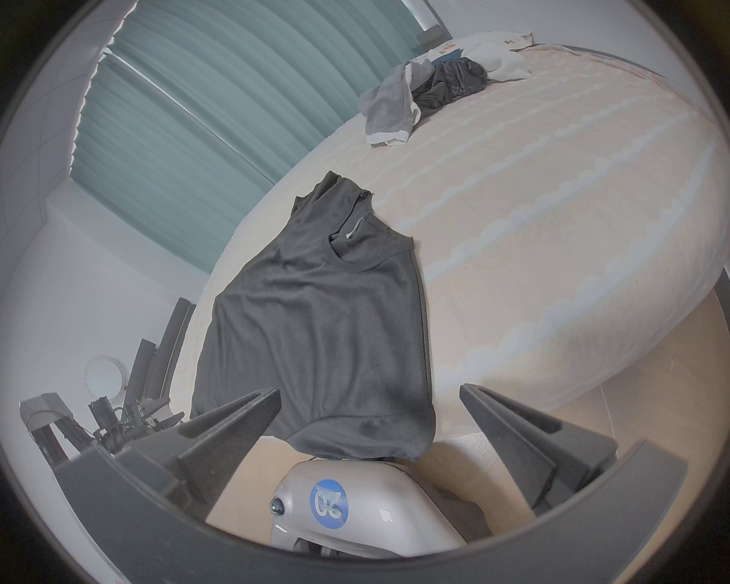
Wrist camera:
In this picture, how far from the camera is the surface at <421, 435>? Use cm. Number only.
11.0
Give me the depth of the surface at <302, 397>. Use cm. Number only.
18.2
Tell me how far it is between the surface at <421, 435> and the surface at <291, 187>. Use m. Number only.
0.874
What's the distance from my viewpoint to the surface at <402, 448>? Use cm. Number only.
11.5
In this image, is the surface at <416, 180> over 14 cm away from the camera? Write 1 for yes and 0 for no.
1
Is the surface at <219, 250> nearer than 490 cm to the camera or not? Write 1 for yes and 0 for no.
1
